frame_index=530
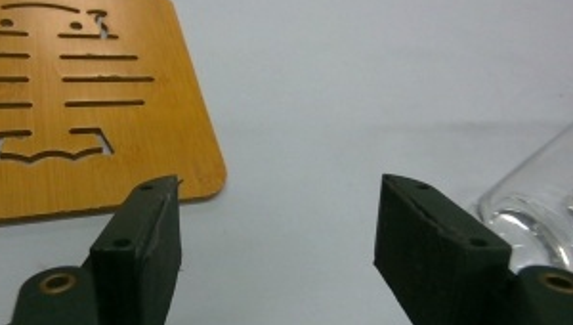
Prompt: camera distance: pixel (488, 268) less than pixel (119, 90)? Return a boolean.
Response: True

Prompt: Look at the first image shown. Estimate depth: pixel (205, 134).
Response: Roughly 19.2 cm.

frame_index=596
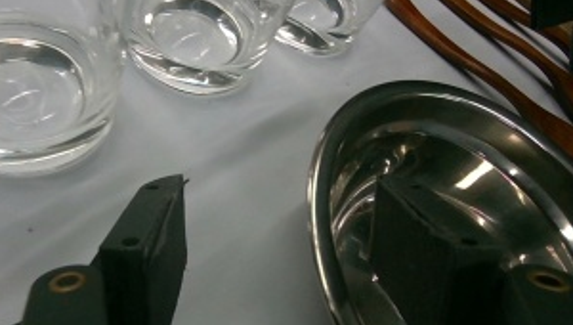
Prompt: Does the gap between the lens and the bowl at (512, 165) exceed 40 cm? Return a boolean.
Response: False

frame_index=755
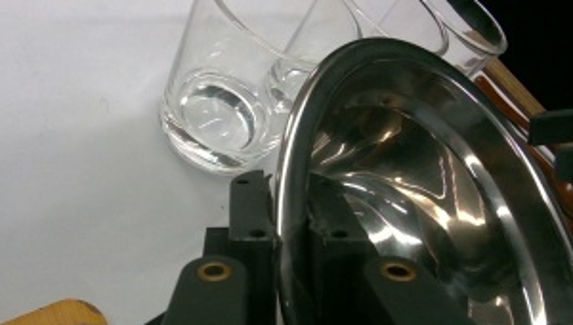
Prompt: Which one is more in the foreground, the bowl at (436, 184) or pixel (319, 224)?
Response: Pixel (319, 224).

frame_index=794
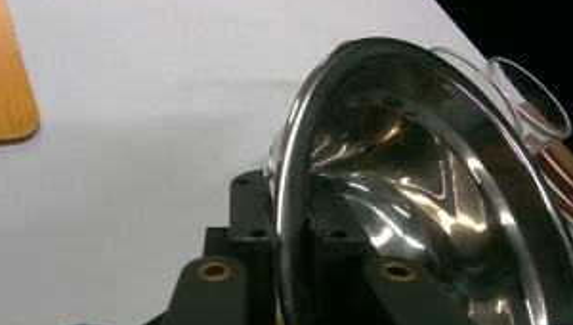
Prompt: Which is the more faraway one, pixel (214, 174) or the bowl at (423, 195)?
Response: Pixel (214, 174).

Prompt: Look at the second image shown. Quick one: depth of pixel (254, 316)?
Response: Roughly 14.2 cm.

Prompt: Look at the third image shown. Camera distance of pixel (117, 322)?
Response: Roughly 15.1 cm.

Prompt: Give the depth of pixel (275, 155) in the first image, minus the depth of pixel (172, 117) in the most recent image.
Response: -3.6 cm.

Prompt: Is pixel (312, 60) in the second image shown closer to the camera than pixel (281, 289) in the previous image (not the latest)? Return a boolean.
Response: False

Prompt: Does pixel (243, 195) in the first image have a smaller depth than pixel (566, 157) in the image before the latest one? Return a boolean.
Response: True

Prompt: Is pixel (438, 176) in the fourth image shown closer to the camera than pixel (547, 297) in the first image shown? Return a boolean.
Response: False

